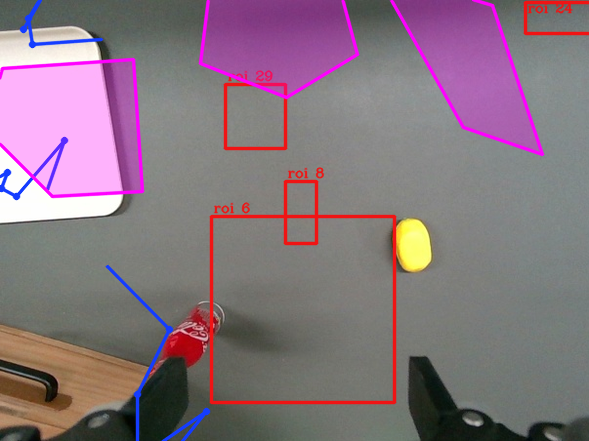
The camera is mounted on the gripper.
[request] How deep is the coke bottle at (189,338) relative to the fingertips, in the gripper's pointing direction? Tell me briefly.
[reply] 0.331 metres or so.
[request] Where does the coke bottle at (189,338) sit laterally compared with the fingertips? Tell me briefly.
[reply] 0.162 metres to the left, more or less.
